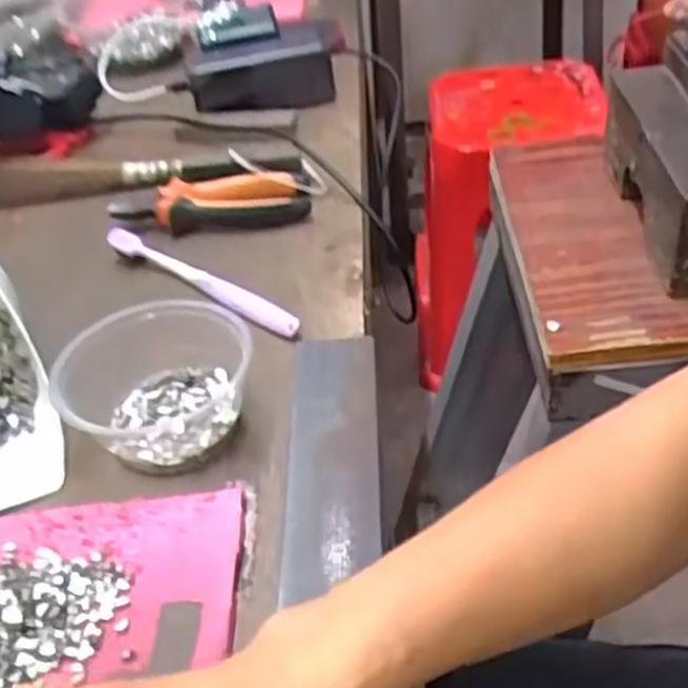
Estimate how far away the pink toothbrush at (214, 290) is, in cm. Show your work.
Opposite edges: (108, 232), (298, 332)
True size across the view ≈ 14.9 cm
Apparent size = √((298 - 108)² + (332 - 232)²) = 215 px
Focal length ≈ 830 px
Distance = focal length · true size / apparent size = 830 · 14.9 / 215 = 57.5 cm
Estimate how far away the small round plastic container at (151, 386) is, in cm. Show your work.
Opposite edges: (50, 386), (245, 386)
True size across the view ≈ 11.2 cm
Apparent size = 245 - 50 = 195 px
Distance = focal length · true size / apparent size = 830 · 11.2 / 195 = 47.7 cm
